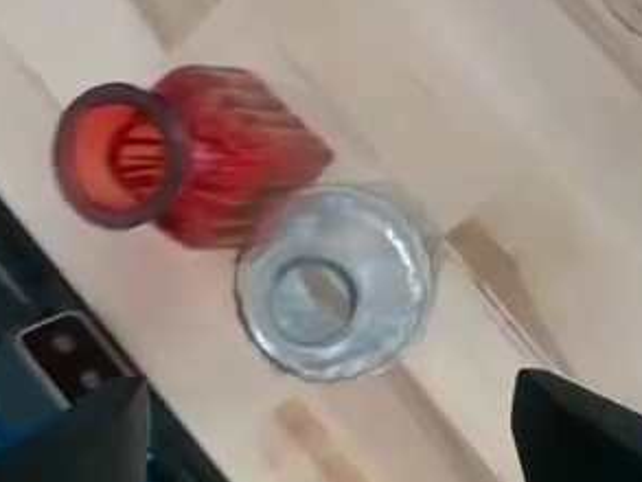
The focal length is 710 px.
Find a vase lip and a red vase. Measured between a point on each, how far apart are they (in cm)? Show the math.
Vase lip: at (117, 217), depth ≈ 18.5 cm
Red vase: at (187, 156), depth ≈ 18.6 cm
Difference in the image plane ≈ 2.4 cm
Depth difference = 18.6 − 18.5 = 0.1 cm
Distance = √(difference in the image plane² + depth difference²) = √(2.4² + 0.1²) = 2.4 cm
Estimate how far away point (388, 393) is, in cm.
28.6
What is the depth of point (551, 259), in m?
0.260
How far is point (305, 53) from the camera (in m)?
0.273
